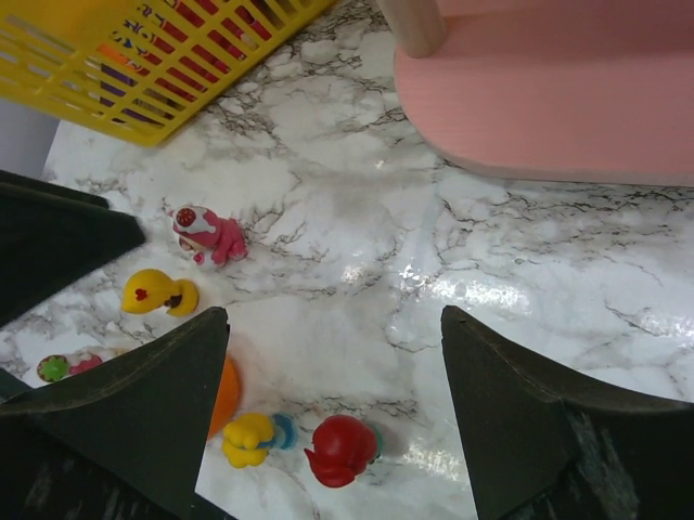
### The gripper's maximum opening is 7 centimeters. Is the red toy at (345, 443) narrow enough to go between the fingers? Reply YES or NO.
YES.

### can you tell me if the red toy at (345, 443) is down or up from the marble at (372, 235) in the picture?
Down.

